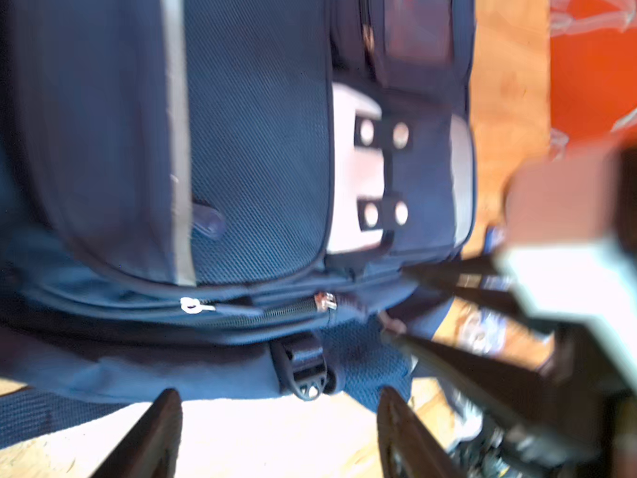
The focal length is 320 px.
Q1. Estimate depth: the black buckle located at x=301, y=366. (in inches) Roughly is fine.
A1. approximately 8 inches

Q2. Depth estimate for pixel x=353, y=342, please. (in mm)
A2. approximately 239 millimetres

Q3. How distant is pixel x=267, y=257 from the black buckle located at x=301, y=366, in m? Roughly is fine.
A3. approximately 0.07 metres

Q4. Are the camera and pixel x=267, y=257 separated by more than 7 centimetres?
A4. yes

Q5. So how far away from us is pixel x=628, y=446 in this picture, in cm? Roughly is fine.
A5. approximately 12 centimetres

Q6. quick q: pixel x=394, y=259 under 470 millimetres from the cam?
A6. yes

